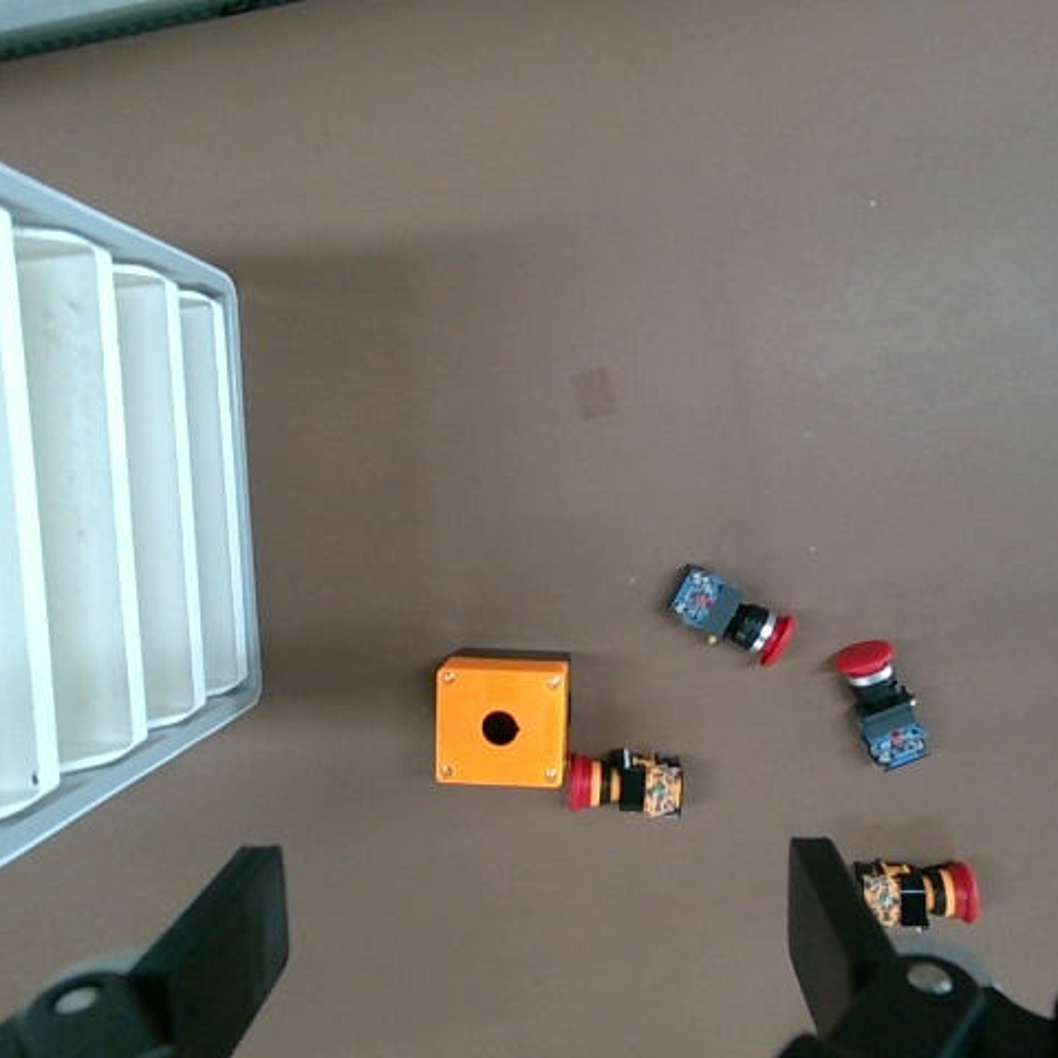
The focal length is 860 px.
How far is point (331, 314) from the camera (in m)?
0.56
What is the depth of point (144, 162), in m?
0.55
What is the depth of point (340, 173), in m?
0.55
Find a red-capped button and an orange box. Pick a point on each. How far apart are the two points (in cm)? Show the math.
Red-capped button: at (865, 660), depth ≈ 54.2 cm
Orange box: at (503, 706), depth ≈ 51.7 cm
Offset across the image ≈ 22.8 cm
Depth offset = 54.2 − 51.7 = 2.5 cm
Straight-line distance = √(offset across the image² + depth offset²) = √(22.8² + 2.5²) = 22.9 cm
